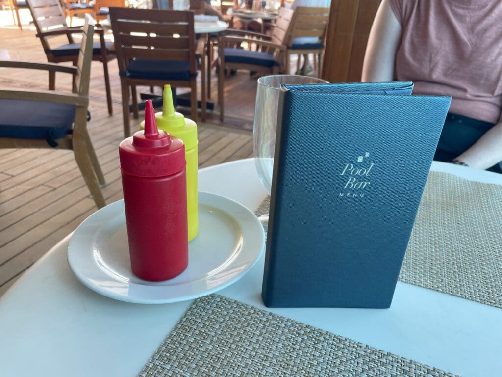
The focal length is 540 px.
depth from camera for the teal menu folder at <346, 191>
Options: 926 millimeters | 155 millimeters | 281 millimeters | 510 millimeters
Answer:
510 millimeters
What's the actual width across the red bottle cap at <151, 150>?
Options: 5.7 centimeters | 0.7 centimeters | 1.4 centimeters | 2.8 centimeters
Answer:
5.7 centimeters
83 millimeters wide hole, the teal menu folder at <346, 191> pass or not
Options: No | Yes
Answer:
No
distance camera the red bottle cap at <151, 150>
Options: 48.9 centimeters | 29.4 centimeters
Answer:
48.9 centimeters
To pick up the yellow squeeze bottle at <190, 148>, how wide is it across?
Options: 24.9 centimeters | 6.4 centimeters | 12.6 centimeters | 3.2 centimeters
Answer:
6.4 centimeters
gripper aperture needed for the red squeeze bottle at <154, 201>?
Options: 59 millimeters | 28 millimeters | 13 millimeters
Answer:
59 millimeters
